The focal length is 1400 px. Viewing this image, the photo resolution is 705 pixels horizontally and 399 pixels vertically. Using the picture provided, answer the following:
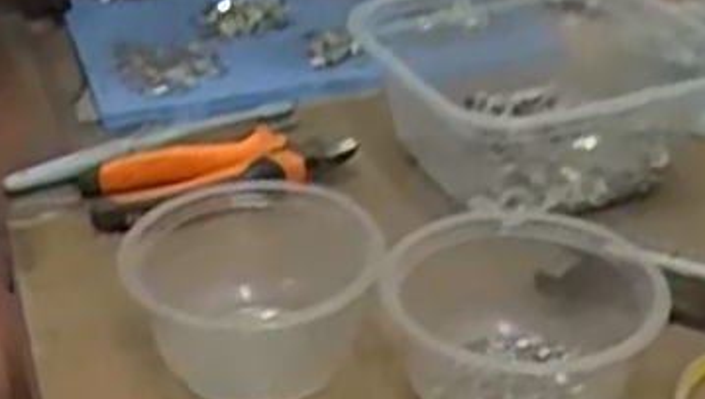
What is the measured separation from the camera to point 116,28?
0.959 m

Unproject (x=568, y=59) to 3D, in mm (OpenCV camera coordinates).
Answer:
(135, -88, 895)

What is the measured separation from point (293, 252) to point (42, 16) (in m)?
0.378

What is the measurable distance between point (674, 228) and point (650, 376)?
15.0 centimetres

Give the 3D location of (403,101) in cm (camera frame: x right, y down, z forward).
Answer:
(2.8, -5.5, 79.3)

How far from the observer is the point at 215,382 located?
61.4 cm

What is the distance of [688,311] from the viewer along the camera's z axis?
2.145 ft

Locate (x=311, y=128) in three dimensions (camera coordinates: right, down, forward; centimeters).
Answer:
(-2.4, -4.1, 80.4)

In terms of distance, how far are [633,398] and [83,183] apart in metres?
0.323

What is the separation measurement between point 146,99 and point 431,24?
0.178 m

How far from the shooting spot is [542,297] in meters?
0.667

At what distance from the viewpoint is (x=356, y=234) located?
0.639m

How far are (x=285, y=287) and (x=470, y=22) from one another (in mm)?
267

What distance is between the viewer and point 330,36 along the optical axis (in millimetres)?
879

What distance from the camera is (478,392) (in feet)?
2.004

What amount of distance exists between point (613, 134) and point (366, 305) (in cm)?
18.9

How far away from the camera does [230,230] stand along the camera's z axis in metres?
0.659

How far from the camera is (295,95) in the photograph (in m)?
0.865
